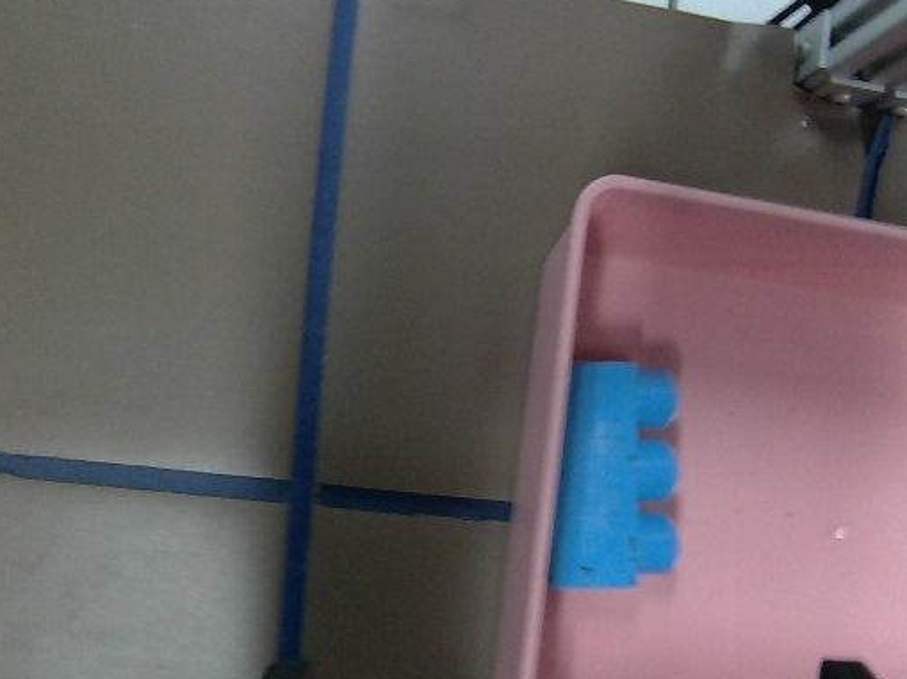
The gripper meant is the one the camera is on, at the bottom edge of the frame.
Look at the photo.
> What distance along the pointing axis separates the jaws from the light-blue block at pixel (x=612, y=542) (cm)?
18
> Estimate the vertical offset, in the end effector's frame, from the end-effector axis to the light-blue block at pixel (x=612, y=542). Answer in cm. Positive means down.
3
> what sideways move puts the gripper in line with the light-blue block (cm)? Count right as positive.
3
